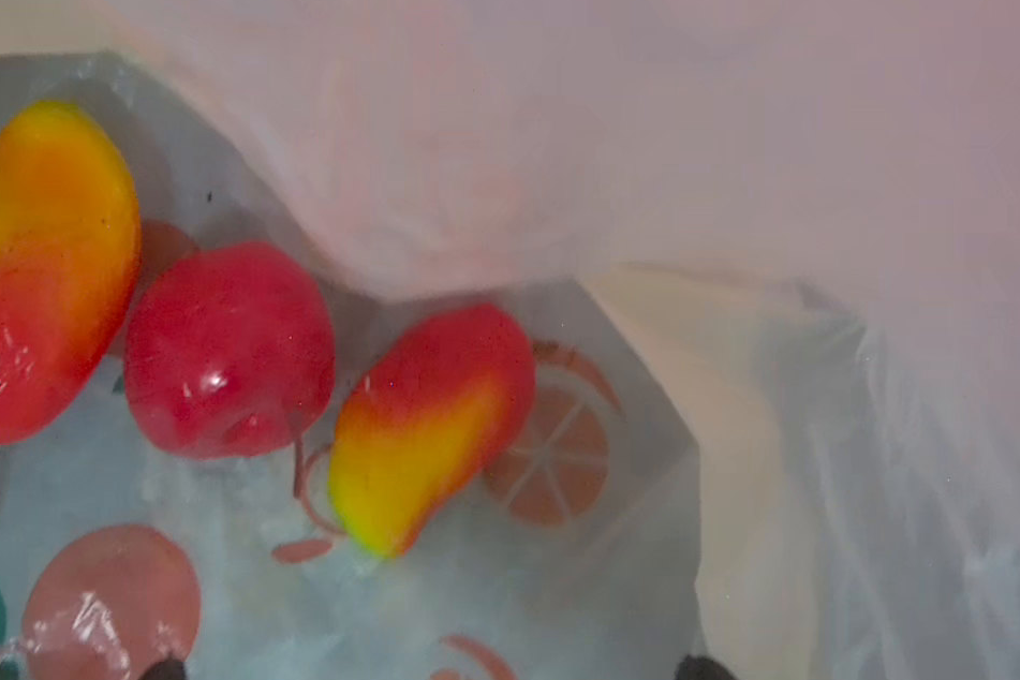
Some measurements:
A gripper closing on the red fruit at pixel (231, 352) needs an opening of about 6.0 cm.
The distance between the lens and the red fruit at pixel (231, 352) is 20.0 cm.
